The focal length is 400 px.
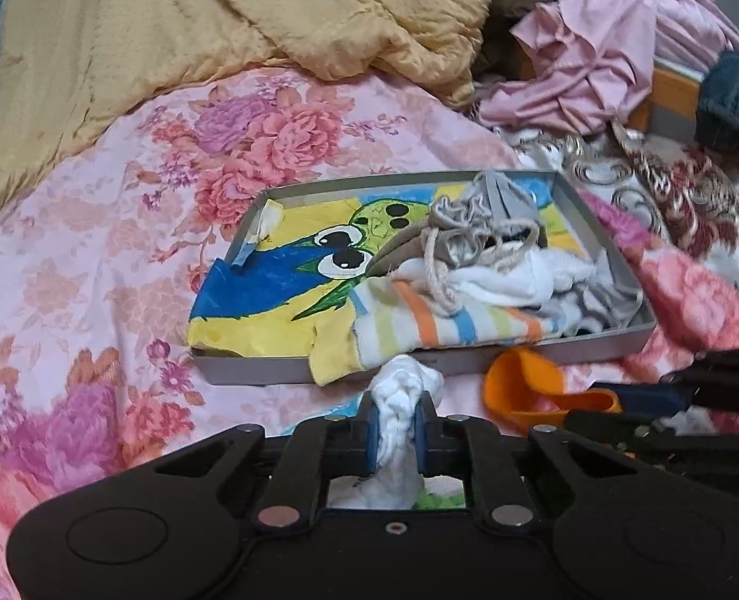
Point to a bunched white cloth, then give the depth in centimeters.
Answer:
(403, 397), 13.0 centimeters

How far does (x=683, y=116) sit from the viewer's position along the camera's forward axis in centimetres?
37.2

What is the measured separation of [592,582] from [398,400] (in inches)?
3.70

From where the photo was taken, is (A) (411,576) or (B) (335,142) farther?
(B) (335,142)

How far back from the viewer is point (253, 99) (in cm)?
55.6

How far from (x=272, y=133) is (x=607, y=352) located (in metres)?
0.510

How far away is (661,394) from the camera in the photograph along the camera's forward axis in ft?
0.504

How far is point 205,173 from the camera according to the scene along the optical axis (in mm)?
484

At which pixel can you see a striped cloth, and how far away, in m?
(445,325), 0.223 m

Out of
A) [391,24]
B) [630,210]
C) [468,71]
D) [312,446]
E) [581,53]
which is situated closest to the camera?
[312,446]

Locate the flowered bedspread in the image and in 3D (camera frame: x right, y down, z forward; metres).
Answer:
[73,238], at (-0.360, -0.075, 0.379)

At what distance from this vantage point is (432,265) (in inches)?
9.27

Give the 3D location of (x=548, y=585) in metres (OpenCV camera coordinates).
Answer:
(0.024, 0.040, 0.040)

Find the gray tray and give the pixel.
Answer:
(254, 368)

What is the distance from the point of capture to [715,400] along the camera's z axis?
13.2 cm

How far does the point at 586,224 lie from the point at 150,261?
1.457 ft

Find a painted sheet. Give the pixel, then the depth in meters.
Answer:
[264,285], 0.361 meters

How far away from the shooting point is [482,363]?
9.91 inches

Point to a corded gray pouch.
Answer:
(477, 238)

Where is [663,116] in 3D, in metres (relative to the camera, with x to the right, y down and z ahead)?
(0.414, -0.267, 0.409)

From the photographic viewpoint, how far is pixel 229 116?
538 millimetres

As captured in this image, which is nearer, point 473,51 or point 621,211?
point 621,211

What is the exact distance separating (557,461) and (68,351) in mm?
357
